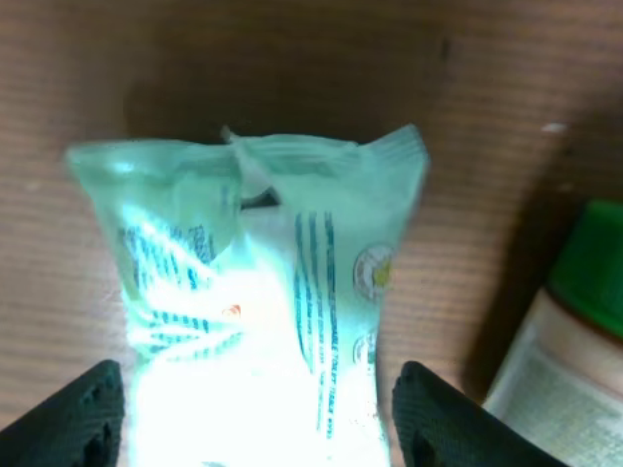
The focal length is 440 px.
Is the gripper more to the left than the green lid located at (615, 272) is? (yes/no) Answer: yes
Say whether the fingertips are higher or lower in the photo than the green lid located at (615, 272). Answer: lower
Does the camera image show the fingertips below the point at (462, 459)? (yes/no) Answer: no
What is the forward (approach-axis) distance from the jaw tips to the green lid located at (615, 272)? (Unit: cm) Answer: 0.8 centimetres
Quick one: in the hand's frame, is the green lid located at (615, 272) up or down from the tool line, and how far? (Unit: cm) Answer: 2.4 centimetres up
